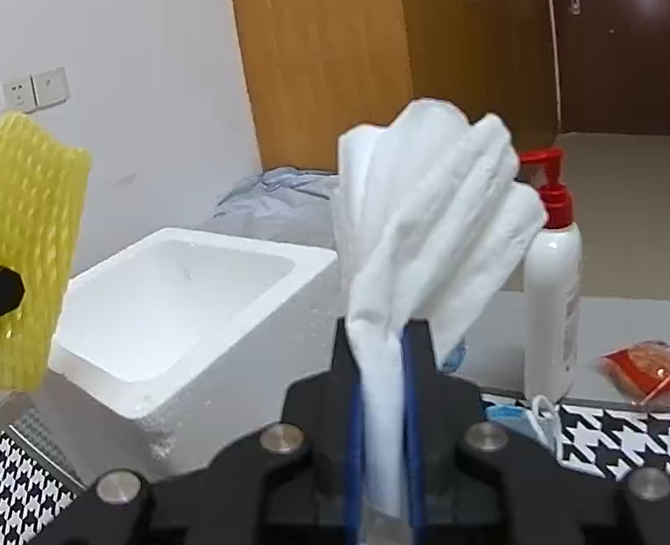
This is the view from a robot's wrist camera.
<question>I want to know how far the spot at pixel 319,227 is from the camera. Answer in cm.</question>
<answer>139.7</answer>
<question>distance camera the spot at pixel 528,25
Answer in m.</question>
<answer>2.616</answer>
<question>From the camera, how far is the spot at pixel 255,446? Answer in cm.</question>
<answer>8.1</answer>
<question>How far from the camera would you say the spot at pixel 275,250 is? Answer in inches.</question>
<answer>14.1</answer>
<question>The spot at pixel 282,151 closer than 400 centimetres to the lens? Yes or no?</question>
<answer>yes</answer>
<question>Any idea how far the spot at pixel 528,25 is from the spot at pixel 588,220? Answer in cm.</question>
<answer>120.8</answer>
